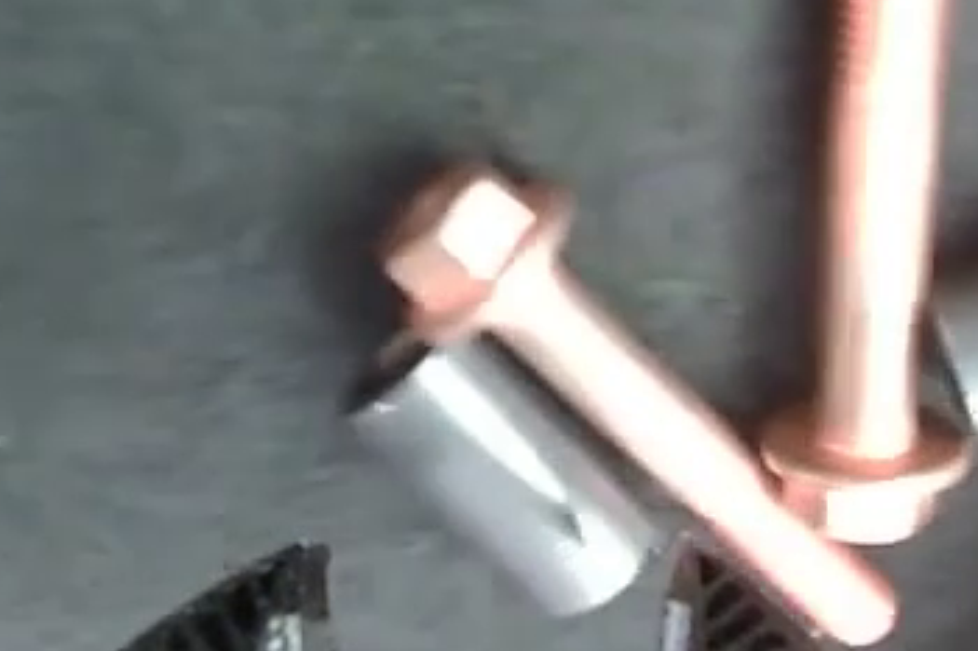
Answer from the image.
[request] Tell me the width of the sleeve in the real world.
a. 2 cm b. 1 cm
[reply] a
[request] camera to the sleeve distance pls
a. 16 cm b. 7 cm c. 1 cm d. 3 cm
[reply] a
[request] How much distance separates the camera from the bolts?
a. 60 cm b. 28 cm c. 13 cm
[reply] c
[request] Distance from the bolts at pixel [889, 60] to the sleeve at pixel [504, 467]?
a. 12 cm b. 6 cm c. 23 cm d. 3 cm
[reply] b
